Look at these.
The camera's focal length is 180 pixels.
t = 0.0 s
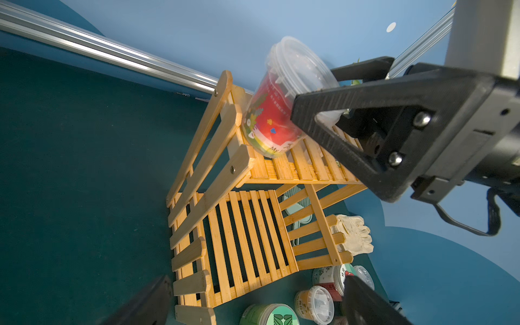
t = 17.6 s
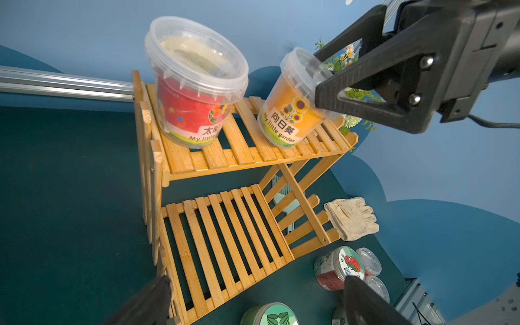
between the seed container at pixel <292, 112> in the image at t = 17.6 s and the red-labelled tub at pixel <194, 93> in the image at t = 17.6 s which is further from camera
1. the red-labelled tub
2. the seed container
2
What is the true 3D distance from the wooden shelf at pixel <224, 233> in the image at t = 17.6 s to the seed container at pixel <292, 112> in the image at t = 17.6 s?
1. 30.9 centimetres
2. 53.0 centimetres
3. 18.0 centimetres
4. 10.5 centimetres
1
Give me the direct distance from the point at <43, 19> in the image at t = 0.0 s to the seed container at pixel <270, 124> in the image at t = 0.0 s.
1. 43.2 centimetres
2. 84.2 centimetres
1
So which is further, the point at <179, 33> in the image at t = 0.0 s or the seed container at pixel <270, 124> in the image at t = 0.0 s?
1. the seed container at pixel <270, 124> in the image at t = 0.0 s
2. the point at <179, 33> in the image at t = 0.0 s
2
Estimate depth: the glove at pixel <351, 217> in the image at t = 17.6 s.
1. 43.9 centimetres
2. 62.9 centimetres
2
